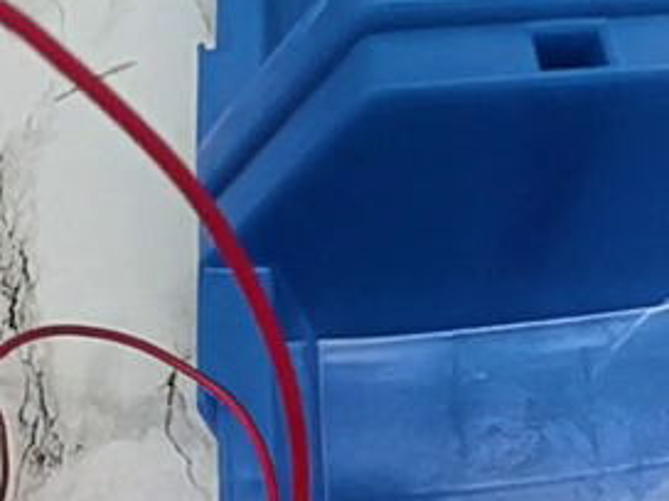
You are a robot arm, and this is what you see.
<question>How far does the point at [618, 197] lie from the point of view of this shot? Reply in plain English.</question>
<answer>The depth of the point at [618, 197] is 0.156m.</answer>
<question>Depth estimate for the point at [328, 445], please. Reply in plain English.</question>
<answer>The distance between the lens and the point at [328, 445] is 0.208m.</answer>
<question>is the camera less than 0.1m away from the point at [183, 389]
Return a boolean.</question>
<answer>false</answer>
